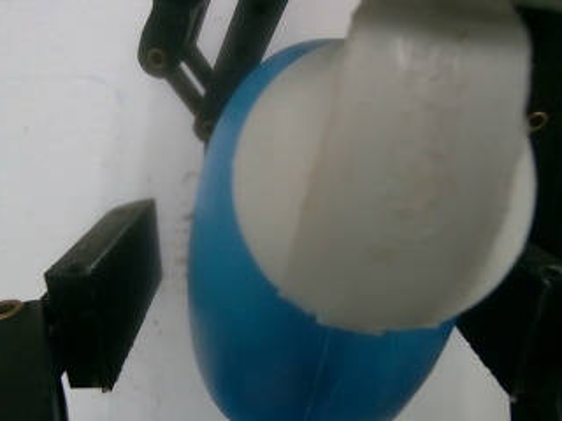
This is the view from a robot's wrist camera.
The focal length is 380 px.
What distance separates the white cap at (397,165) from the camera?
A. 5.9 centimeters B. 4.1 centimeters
A
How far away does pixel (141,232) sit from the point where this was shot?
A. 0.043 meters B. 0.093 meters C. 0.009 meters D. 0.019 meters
B
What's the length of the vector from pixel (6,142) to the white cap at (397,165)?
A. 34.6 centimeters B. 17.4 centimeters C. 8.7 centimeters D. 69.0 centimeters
A
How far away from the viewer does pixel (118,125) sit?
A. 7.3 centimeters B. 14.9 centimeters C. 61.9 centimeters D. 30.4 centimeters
D
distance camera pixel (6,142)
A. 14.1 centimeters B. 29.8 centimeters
B
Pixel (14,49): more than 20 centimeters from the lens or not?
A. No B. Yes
B
